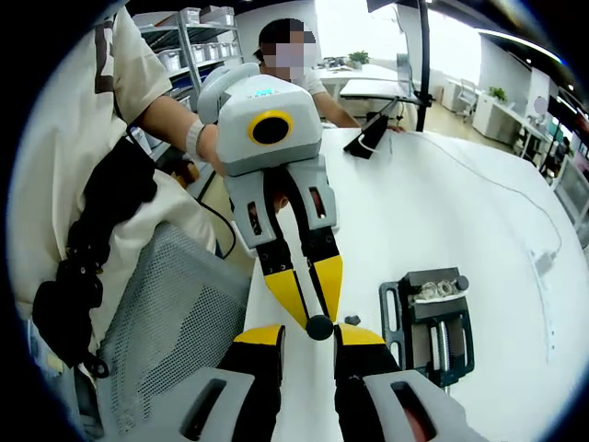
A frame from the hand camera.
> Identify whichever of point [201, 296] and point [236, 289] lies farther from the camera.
Point [236, 289].
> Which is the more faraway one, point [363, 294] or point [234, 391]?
Point [363, 294].
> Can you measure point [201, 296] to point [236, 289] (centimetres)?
5.9 centimeters.
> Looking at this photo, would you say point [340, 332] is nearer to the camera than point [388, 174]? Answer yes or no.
Yes.
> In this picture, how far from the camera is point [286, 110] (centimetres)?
9.8 centimeters.
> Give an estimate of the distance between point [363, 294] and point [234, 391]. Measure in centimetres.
23.0 centimeters.
